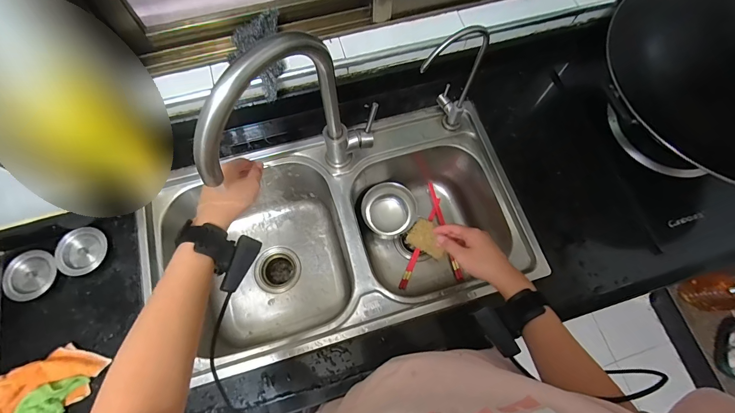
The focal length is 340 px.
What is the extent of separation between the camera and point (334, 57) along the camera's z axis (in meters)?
0.651

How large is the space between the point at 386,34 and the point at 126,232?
0.617 meters

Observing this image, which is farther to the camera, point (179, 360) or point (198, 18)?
point (198, 18)

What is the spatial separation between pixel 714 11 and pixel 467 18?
0.488 metres

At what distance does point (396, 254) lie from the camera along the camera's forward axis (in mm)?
831

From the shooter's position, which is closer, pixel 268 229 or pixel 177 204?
pixel 177 204

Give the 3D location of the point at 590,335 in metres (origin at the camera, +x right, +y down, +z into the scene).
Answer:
(0.874, 0.507, 1.352)

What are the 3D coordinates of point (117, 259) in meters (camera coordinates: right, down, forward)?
(-0.448, 0.095, 0.617)

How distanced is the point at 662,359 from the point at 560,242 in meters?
1.099

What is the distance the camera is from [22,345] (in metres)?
0.566

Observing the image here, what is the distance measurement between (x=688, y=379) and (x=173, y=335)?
1.699m

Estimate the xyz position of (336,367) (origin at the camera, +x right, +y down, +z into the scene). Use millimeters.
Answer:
(-50, 265, 566)

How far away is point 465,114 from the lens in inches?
28.89

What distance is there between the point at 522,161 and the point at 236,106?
0.575 m

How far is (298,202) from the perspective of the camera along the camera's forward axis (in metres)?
0.868

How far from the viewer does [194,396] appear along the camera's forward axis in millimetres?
543

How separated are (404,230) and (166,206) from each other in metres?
0.498

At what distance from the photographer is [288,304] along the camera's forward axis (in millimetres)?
798

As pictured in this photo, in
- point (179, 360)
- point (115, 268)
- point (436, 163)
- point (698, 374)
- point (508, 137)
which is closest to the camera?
point (179, 360)

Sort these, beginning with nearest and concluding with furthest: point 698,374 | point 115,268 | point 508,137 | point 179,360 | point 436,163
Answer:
point 179,360
point 115,268
point 508,137
point 436,163
point 698,374

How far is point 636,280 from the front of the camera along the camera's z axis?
61.8 centimetres

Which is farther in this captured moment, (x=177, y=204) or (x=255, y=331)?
(x=255, y=331)

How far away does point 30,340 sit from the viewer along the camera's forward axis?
1.858 feet
